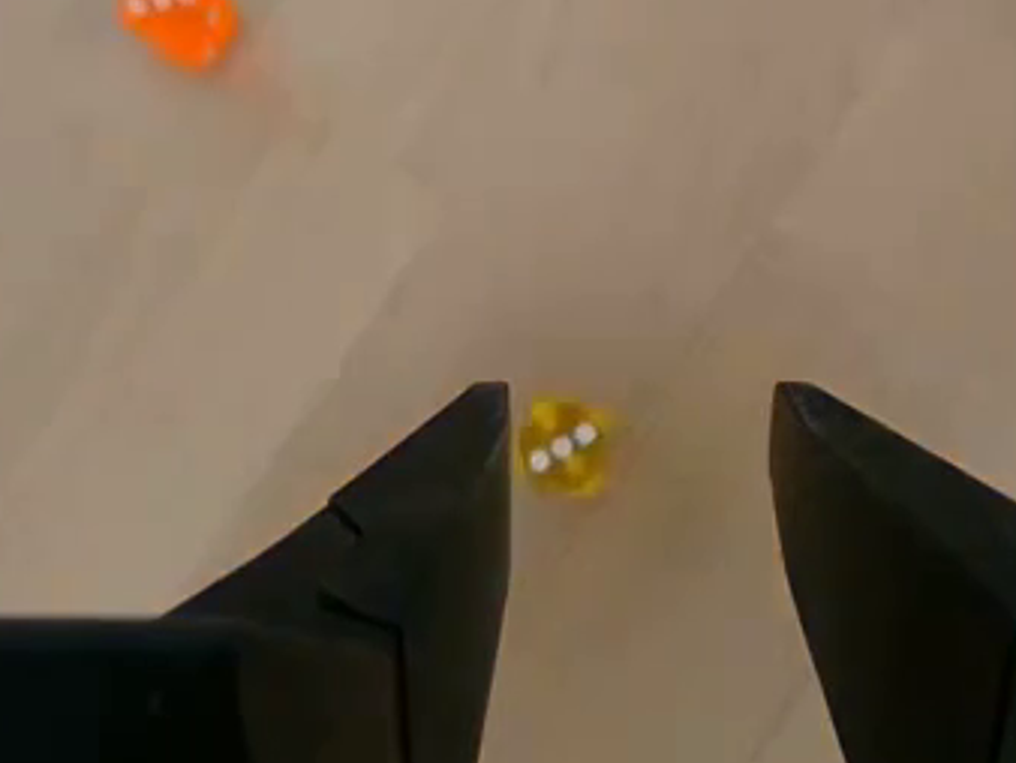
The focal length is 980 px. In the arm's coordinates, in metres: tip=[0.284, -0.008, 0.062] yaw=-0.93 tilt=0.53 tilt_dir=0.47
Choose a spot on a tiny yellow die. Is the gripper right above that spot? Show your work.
Tiny yellow die: pixel (569, 446)
Where the gripper would land: (576, 428)
Offset right in the picture ≈ -0.002 m
Offset up in the picture ≈ -0.002 m
Picture right, in the arm's axes = (cos(yaw), sin(yaw)) = (cos(-0.93), sin(-0.93)) = (0.598, -0.802)
Picture up, in the arm's axes = (-sin(yaw), cos(yaw)) = (0.802, 0.598)
Move = offset right · picture right + offset up · picture up = -0.002 · (0.598, -0.802) + (-0.002) · (0.802, 0.598) = (-0.003, 0.000) m
Target = tip + move = (0.284, -0.008) + (-0.003, 0.000) = (0.281, -0.008) m
Distance to move = √((-0.003)² + 0.000²) = 0.003 m
Lined up (within 0.02 m)? 0.003 < 0.02, so yes
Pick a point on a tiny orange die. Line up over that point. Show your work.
Tiny orange die: pixel (175, 13)
Where the gripper would land: (576, 428)
Offset right in the picture ≈ -0.066 m
Offset up in the picture ≈ 0.068 m
Picture right, in the arm's axes = (cos(yaw), sin(yaw)) = (cos(-0.93), sin(-0.93)) = (0.598, -0.802)
Picture up, in the arm's axes = (-sin(yaw), cos(yaw)) = (0.802, 0.598)
Move = offset right · picture right + offset up · picture up = -0.066 · (0.598, -0.802) + 0.068 · (0.802, 0.598) = (0.015, 0.094) m
Target = tip + move = (0.284, -0.008) + (0.015, 0.094) = (0.299, 0.086) m
Distance to move = √(0.015² + 0.094²) = 0.095 m
Lined up to begin with (within 0.02 m)? 0.095 ≥ 0.02, so no
